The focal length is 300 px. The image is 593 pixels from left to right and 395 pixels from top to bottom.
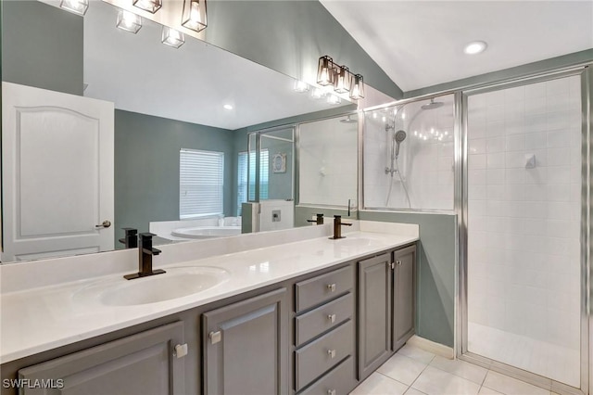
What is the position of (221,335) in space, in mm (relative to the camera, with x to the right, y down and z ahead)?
(-271, 500, 1081)

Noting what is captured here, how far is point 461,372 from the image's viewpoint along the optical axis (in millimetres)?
2061

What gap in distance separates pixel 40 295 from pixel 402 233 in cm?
230

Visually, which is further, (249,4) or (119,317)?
(249,4)

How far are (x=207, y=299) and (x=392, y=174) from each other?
2.29 m

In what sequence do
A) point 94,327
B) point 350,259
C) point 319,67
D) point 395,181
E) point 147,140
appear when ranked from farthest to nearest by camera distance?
point 395,181 > point 319,67 > point 350,259 > point 147,140 > point 94,327

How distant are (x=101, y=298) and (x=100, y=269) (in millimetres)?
241

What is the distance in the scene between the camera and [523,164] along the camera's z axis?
2.66m

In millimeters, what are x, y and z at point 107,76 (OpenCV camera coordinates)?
(-820, -523, 1287)

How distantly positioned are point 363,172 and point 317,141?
0.62 m

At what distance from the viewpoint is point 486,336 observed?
2652mm

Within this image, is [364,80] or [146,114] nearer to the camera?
[146,114]

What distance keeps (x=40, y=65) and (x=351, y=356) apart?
2.02 metres

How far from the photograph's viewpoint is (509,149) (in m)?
2.73

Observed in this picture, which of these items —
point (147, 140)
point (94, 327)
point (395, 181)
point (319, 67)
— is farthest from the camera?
point (395, 181)

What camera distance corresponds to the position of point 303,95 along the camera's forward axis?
2250 millimetres

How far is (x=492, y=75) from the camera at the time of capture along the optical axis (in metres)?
2.64

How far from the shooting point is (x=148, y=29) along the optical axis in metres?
1.40

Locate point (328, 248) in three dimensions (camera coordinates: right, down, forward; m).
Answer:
(0.21, 0.34, 1.95)

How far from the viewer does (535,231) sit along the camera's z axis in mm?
2629

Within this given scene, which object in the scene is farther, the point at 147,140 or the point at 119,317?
the point at 147,140

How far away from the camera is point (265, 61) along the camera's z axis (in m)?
1.95

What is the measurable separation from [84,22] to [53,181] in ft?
2.20
